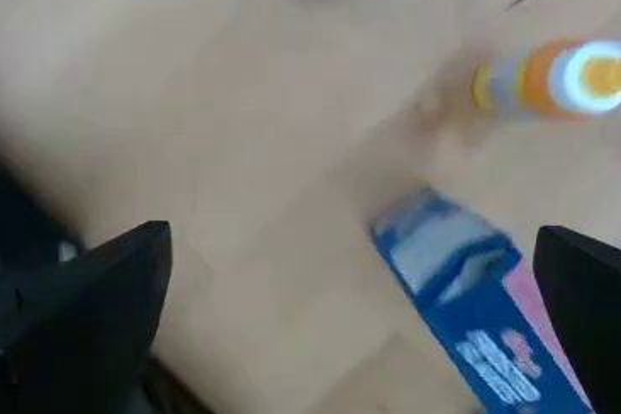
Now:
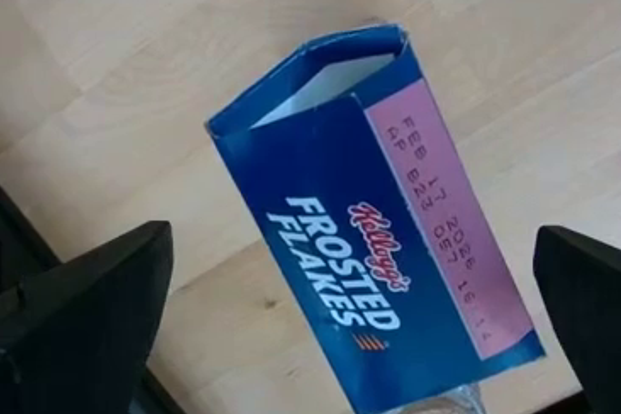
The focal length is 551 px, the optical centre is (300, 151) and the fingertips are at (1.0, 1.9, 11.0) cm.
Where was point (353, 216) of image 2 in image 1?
[504, 337]
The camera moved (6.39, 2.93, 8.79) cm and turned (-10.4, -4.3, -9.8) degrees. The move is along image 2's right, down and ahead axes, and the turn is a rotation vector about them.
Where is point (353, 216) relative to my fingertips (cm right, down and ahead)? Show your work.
Same point in image 1: (504, 337)
Lens distortion: small
Corrected for the turn = (504, 337) rotated by (10.4, 4.3, 9.8) degrees = (515, 269)
Shift in x = 515 - 353 = 162 px
Pixels from centre = 515 - 300 = 215 px
Depth = (focal length · move right - pixels from centre · move ahead) / shift = (551 · 6.39 - 215 · 8.79) / 162 = (3520.89 - 1889.85) / 162 = 1631.04 / 162 = 10.1 cm
Right of the camera = (x - centre x) · depth / focal length = (353 - 300) · 10.1 / 551 = 1.0 cm
Down from the camera = (y - centre y) · depth / focal length = (216 - 151) · 10.1 / 551 = 1.2 cm
Offset = (right, down, depth) - fingertips = (1.0, 1.2, 10.1) - (1.0, 1.9, 11.0) = (0.0, -0.7, -0.9) cm
Between the fingers? yes
